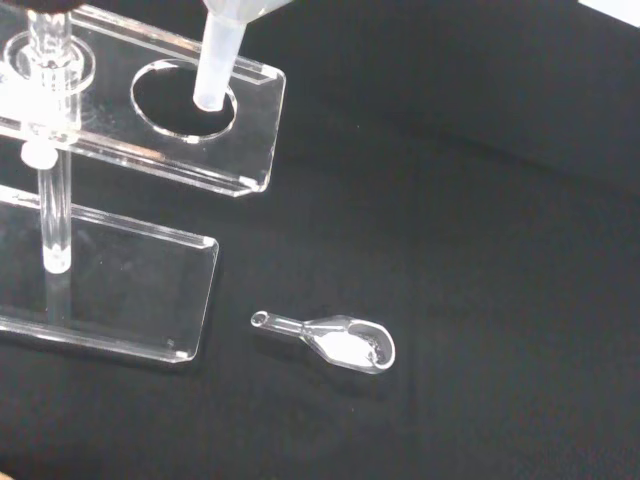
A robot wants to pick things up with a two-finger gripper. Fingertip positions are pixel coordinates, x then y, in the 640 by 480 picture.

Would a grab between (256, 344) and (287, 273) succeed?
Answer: No

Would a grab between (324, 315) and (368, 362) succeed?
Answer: No

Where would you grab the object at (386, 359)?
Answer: [[337, 366], [354, 312]]

